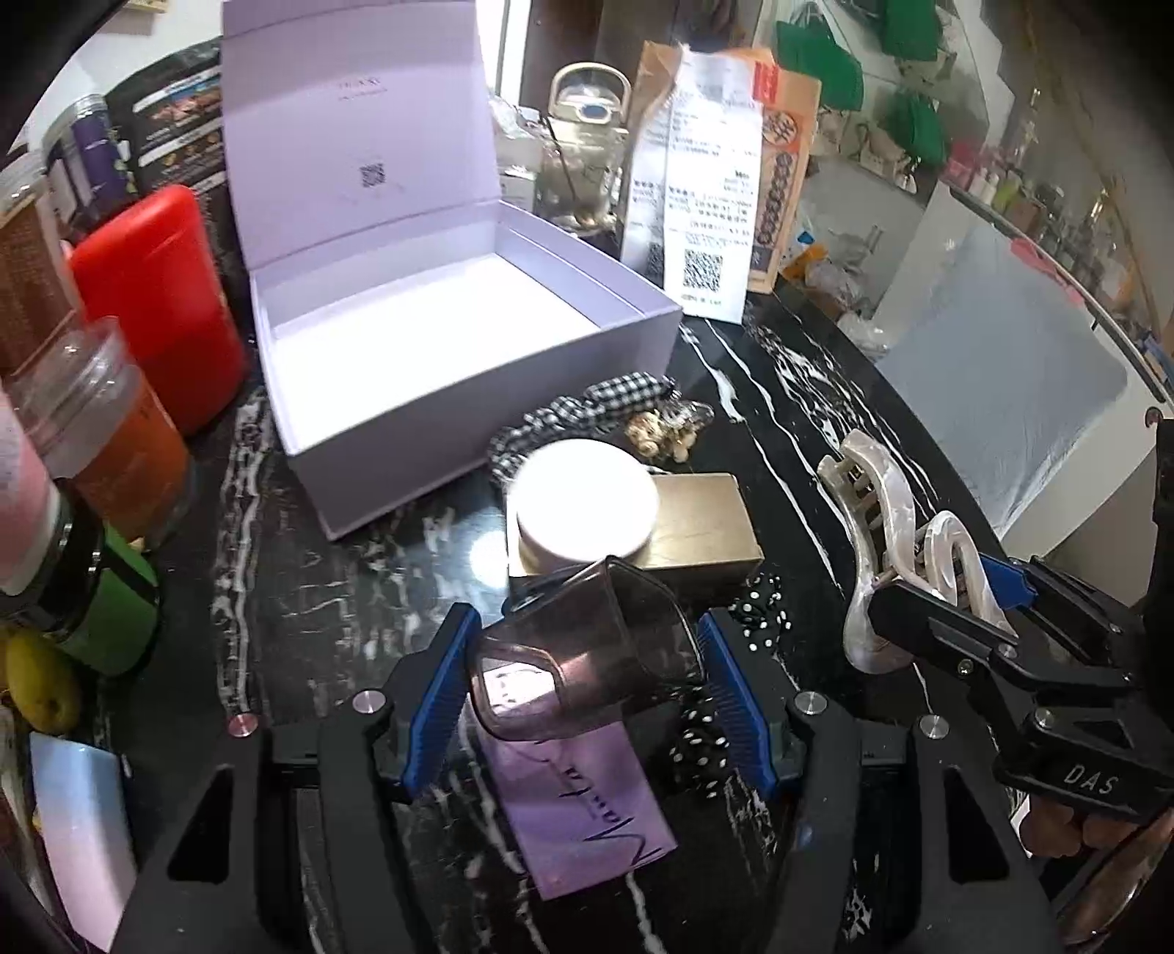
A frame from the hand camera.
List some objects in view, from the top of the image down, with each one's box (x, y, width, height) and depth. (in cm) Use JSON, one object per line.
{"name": "lavender gift box", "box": [222, 0, 458, 539], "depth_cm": 29.6}
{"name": "glass kettle", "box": [536, 62, 96, 174], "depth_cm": 41.7}
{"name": "black white checkered scrunchie", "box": [488, 372, 189, 115], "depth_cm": 20.9}
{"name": "gold box", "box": [506, 473, 257, 136], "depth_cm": 17.0}
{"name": "purple card", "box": [476, 722, 201, 178], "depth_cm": 12.6}

